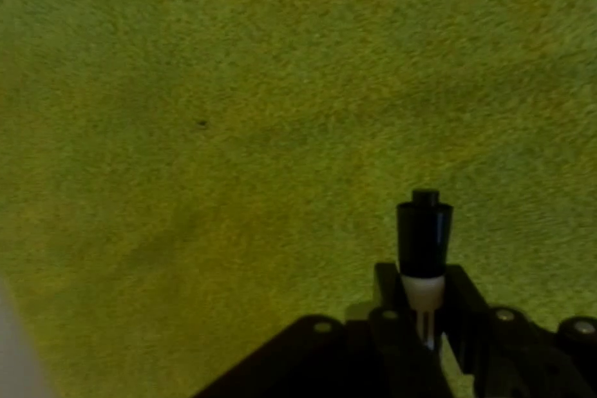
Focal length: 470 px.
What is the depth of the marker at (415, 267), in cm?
15.7
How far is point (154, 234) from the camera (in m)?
0.235
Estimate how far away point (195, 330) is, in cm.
25.1
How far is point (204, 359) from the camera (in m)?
0.257
